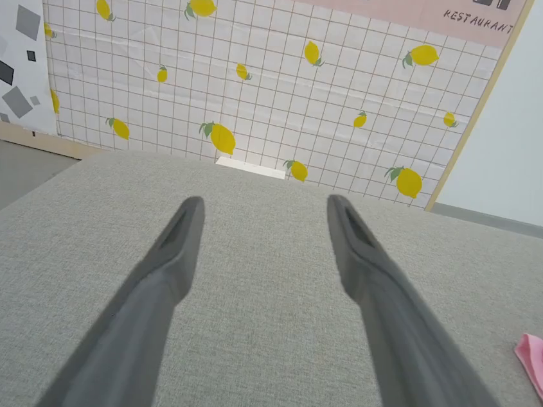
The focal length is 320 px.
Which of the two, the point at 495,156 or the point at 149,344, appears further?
the point at 495,156

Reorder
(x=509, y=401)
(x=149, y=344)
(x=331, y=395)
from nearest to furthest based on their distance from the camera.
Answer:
(x=149, y=344) < (x=331, y=395) < (x=509, y=401)

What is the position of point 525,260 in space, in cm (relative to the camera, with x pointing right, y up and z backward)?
(31.7, -7.1, -40.5)

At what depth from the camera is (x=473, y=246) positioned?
404mm

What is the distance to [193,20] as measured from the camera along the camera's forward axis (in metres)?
0.778

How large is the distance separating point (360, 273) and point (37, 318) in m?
0.235

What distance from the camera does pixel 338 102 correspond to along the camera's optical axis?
861 millimetres

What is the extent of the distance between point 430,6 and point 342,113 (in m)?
0.318

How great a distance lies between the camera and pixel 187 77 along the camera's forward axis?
0.856m

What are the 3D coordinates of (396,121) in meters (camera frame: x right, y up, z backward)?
(0.344, 0.228, -0.872)

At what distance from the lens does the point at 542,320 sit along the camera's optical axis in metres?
0.307

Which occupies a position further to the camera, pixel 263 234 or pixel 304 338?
pixel 263 234

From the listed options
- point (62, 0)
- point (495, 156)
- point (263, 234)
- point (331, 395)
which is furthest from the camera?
point (495, 156)

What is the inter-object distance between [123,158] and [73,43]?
65.1 centimetres

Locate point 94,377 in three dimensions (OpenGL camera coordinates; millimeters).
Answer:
(-31, -31, -54)

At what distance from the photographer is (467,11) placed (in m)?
0.730

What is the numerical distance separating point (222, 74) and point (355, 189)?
1.714ft

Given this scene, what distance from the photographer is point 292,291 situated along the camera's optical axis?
0.275 meters

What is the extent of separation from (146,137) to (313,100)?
53.0 centimetres

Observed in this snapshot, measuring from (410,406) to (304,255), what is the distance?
260 mm

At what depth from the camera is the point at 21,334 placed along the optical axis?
0.201 m

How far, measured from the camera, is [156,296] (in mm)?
75
